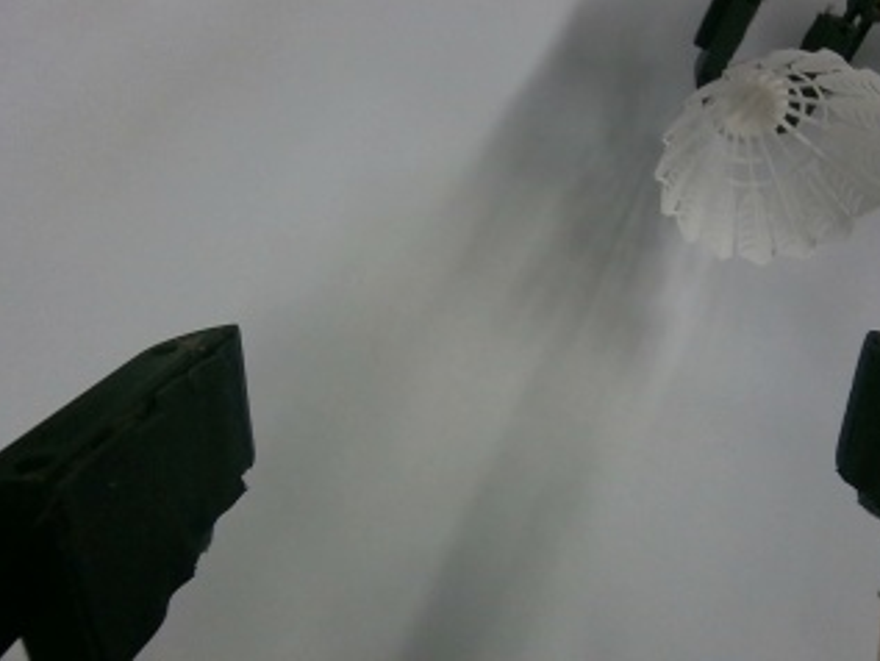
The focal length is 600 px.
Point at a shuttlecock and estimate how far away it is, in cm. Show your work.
Pixel: (781, 154)
Edges: (734, 65), (821, 239)
Size in the image = √((821 - 734)² + (239 - 65)²) = 195 px
True size ≈ 6.5 cm
Depth = focal length × true size / size in the image = 600 × 6.5 / 195 = 20.0 cm
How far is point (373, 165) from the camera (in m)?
0.277
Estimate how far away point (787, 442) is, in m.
0.231
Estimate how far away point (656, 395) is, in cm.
23.6
